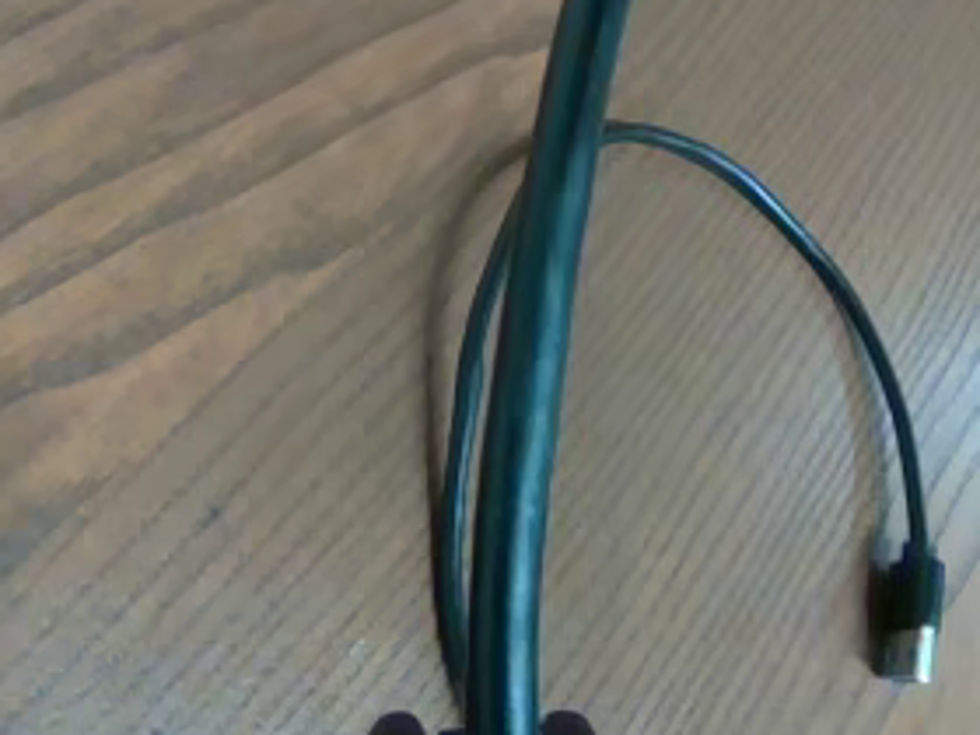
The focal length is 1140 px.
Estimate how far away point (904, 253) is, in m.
0.334
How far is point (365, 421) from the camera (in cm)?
22.3
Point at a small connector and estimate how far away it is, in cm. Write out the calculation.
Location: (908, 607)
Endpoints: (897, 680), (915, 548)
Apparent size = sqrt((915 - 897)^2 + (680 - 548)^2) = 133 px
Physical size: about 3.2 cm
Distance from the camera = focal length * physical size / apparent size = 1140 * 3.2 / 133 = 27.4 cm
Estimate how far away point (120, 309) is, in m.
0.203
